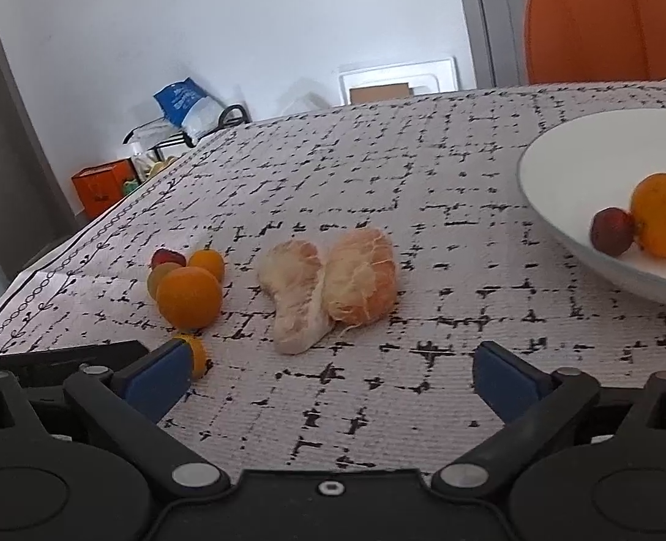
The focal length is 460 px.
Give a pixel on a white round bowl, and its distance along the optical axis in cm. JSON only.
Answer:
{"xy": [625, 161], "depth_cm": 25.1}

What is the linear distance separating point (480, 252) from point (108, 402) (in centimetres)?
21.1

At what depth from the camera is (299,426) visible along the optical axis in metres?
0.182

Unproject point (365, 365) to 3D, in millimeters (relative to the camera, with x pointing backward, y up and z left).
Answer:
(-202, -43, -15)

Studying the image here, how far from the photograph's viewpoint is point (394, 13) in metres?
1.505

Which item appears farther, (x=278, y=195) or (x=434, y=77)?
(x=434, y=77)

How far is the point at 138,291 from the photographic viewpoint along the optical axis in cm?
30.7

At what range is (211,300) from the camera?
0.807 ft

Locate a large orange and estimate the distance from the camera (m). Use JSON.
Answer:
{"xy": [188, 297], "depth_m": 0.240}

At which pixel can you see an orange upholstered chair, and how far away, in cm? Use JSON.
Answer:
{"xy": [643, 21], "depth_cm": 55.6}

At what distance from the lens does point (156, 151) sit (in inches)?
78.48

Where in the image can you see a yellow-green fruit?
(156, 279)

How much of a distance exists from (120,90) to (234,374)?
2351mm

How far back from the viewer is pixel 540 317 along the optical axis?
0.637 feet

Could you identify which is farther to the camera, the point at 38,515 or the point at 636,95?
the point at 636,95

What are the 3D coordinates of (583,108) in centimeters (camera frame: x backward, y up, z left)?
(-35.9, 14.6, -23.3)

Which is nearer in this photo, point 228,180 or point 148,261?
point 148,261

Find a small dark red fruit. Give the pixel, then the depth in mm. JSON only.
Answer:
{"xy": [613, 232], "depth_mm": 188}

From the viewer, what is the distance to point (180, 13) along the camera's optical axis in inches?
68.40

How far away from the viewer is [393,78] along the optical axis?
5.382ft

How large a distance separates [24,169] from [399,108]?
2607mm

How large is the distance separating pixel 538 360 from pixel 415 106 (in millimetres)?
381
